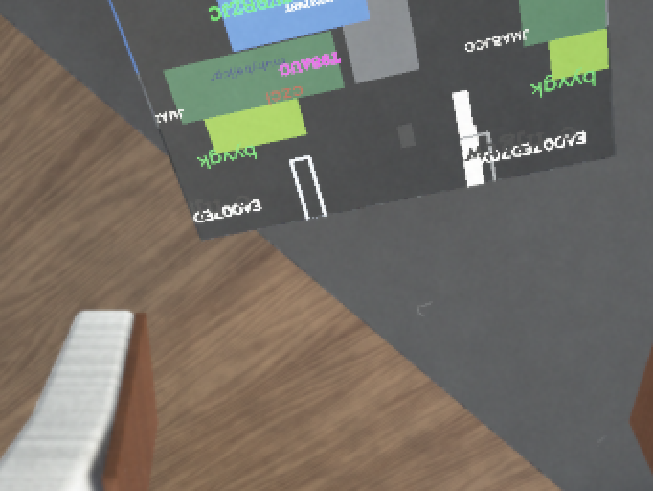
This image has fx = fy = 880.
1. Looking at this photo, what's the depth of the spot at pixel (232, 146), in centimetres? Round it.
approx. 21 cm
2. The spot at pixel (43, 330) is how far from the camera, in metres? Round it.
approx. 1.39 m
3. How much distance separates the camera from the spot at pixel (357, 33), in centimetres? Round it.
approx. 19 cm
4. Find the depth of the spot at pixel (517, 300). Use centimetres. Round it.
approx. 35 cm
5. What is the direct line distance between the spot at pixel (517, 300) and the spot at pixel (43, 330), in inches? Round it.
approx. 46 in
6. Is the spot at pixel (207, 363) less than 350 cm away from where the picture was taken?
yep
